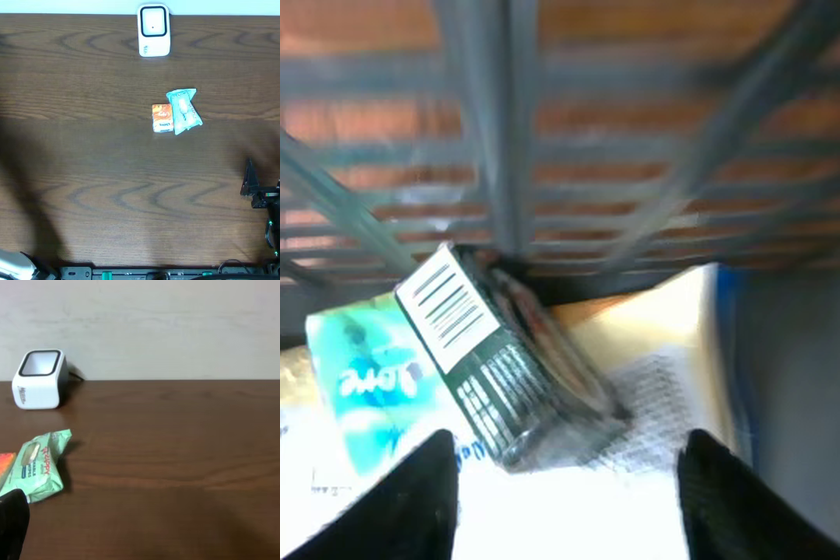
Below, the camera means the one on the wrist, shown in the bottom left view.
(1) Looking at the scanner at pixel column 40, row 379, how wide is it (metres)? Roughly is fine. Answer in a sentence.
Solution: The physical width of the scanner at pixel column 40, row 379 comes out to 0.11 m.
